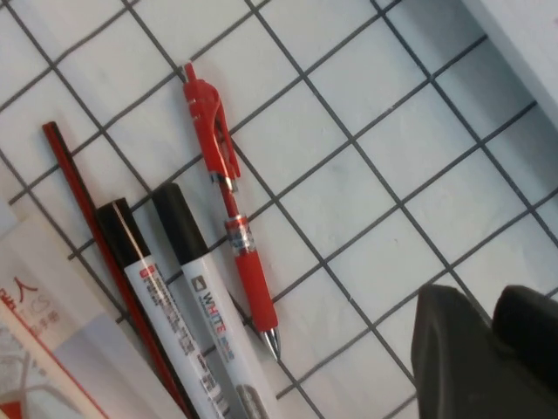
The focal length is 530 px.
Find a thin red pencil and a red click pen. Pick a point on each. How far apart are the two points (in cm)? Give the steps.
Thin red pencil: at (83, 187), depth: about 26.0 cm
Red click pen: at (236, 214), depth: about 25.1 cm
Offset in the image plane: about 7.7 cm
Depth offset = 26.0 - 25.1 = 0.9 cm
Total distance = sqrt(offset in the image plane^2 + depth offset^2) = sqrt(7.7^2 + 0.9^2) = 7.8 cm
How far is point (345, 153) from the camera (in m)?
0.26
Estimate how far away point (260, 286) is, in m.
0.25
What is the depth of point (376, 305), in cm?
26.0
